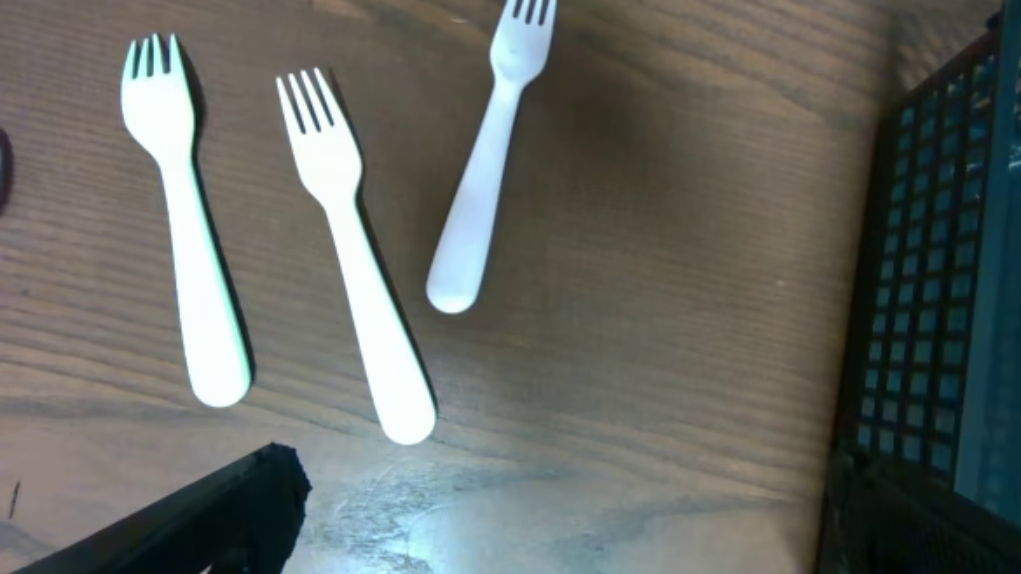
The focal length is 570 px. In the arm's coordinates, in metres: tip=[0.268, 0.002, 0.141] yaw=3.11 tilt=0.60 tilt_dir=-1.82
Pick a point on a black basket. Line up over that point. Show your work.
Black basket: at (983, 346)
Where the gripper would land: (507, 400)
Error right in the picture ≈ 0.151 m
Error up in the picture ≈ 0.025 m
Picture right, in the arm's axes = (cos(yaw), sin(yaw)) = (cos(3.11), sin(3.11)) = (-1.000, 0.032)
Picture up, in the arm's axes = (-sin(yaw), cos(yaw)) = (-0.032, -1.000)
Move = error right × picture right + error up × picture up = 0.151 × (-1.000, 0.032) + 0.025 × (-0.032, -1.000) = (-0.152, -0.020) m
New position = tip + move = (0.268, 0.002) + (-0.152, -0.020) = (0.116, -0.018) m
Distance to move = √((-0.152)² + (-0.020)²) = 0.153 m
Lined up before moving (within 0.02 m)? 0.153 ≥ 0.02, so no
